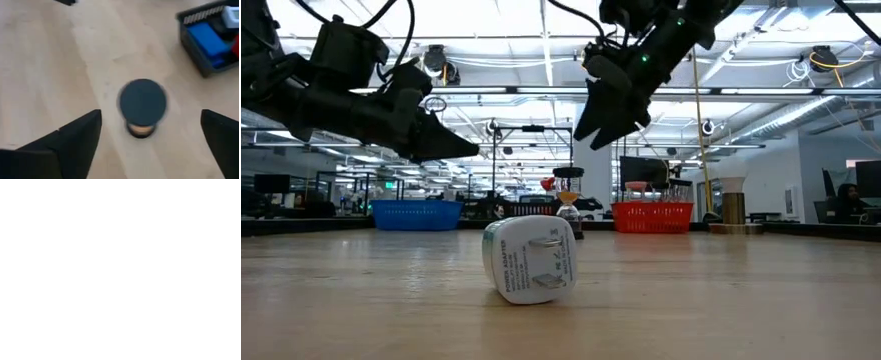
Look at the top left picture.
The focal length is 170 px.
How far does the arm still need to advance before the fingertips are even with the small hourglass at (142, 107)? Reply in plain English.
The gripper's remaining advance to be level with the small hourglass at (142, 107) is 3.6cm.
